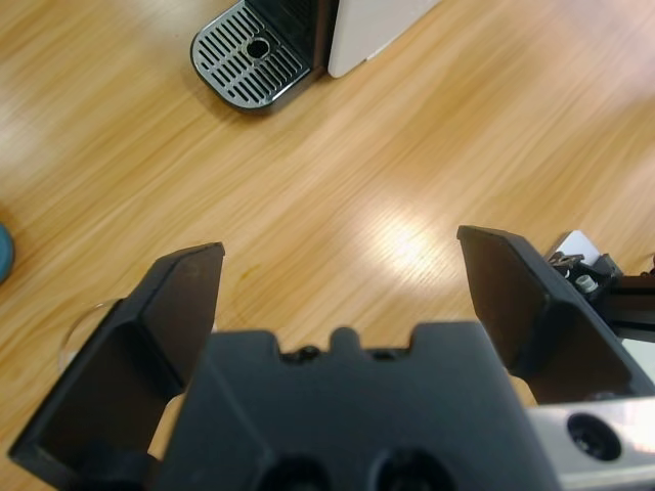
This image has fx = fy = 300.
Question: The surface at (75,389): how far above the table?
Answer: It's 20.6 centimetres up.

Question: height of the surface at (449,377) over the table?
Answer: Its height is 22.7 centimetres.

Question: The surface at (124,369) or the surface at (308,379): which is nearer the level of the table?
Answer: It's the surface at (124,369).

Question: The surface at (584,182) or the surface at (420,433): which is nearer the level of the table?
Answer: It's the surface at (584,182).

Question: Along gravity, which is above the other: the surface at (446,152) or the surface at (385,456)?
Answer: The surface at (385,456) is higher.

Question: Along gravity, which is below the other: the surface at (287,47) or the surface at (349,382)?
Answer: The surface at (287,47) is lower.

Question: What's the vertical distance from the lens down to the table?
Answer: The camera is at 27.3 centimetres.

